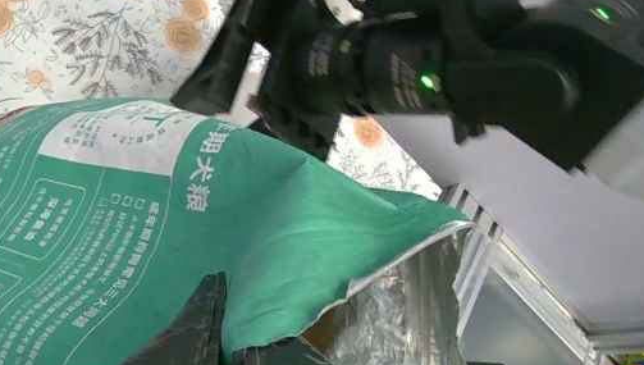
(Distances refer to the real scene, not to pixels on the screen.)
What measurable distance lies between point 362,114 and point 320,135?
0.050m

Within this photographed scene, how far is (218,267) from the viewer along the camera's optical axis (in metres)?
0.150

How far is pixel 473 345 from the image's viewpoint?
0.657 metres

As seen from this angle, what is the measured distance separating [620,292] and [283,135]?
56.6cm

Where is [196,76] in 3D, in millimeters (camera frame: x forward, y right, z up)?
(369, -86, 72)

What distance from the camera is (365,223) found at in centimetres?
14.2

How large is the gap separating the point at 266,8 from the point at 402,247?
259mm

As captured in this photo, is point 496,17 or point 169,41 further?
point 169,41

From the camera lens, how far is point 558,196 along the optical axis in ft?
2.224

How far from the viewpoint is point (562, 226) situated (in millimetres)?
705

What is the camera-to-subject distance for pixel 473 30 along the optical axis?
27.6cm

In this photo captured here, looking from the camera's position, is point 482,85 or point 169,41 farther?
point 169,41

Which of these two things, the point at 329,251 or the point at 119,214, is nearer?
the point at 329,251

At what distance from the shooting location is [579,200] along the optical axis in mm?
669

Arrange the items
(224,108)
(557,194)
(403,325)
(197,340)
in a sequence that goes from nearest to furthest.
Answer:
(197,340) < (403,325) < (224,108) < (557,194)

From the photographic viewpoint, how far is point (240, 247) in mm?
148

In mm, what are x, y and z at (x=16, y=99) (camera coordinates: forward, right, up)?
(436, -257, 71)

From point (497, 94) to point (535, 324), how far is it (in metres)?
0.547

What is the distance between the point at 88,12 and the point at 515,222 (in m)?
0.557

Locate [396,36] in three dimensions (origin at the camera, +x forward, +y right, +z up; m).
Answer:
(0.310, 0.038, 0.078)

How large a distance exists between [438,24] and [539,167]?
41.7 centimetres

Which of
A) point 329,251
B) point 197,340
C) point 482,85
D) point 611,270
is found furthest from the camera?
point 611,270

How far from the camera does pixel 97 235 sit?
16.7cm
